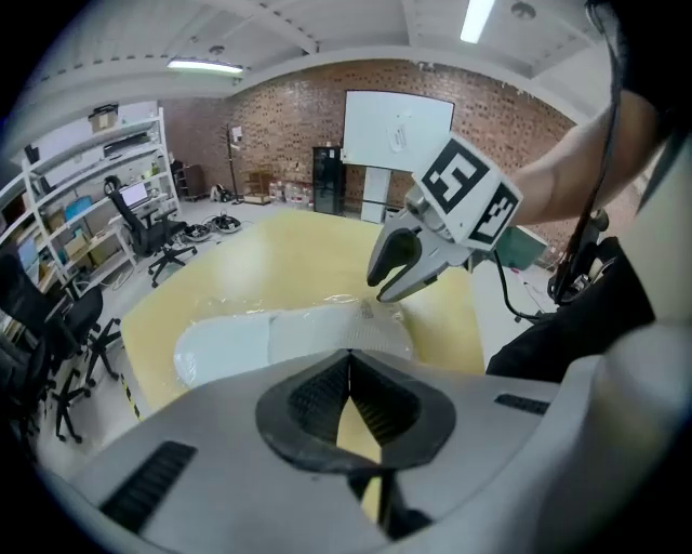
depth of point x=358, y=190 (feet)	8
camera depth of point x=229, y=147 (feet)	8
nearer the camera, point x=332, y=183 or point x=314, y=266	point x=314, y=266
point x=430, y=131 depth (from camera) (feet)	4
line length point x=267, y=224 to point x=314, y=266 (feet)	1
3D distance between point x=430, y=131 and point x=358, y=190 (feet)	5
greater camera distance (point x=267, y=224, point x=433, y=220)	point x=267, y=224
